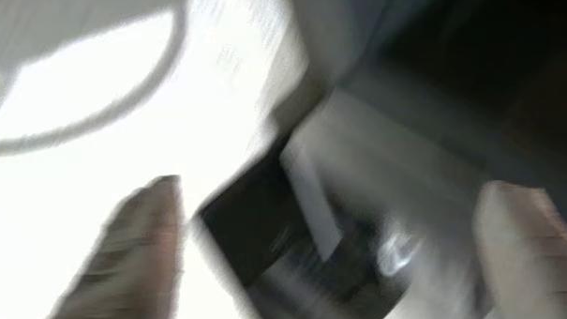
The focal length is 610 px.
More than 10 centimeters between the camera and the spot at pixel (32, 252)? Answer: Yes
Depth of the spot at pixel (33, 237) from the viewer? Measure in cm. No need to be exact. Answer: Around 26 centimeters.
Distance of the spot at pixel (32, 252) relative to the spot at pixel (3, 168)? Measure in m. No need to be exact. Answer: Approximately 0.05 meters.
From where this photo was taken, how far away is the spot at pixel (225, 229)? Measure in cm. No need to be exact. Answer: Around 35 centimeters.
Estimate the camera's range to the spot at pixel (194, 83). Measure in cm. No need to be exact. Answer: Looks like 28 centimeters.
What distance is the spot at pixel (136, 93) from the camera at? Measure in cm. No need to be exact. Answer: 26 centimeters or so.
